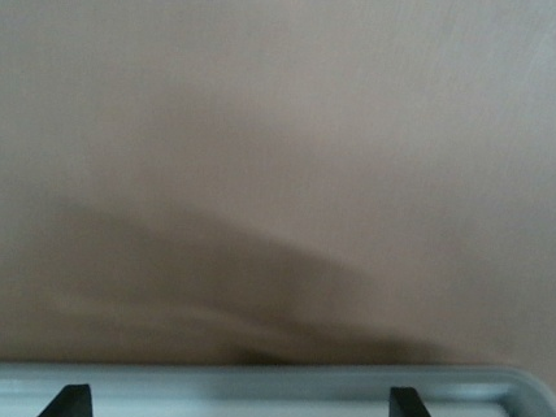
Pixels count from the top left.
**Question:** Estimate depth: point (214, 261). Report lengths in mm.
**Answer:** Depth: 189 mm.

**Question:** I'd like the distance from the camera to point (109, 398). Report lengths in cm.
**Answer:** It's roughly 18.9 cm from the lens.

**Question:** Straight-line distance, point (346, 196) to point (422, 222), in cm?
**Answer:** 3.0 cm or so.

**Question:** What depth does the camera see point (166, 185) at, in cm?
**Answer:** I'd say 17.7 cm.

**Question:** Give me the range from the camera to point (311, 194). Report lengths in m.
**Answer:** Roughly 0.177 m.

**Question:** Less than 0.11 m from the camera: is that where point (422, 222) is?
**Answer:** nope

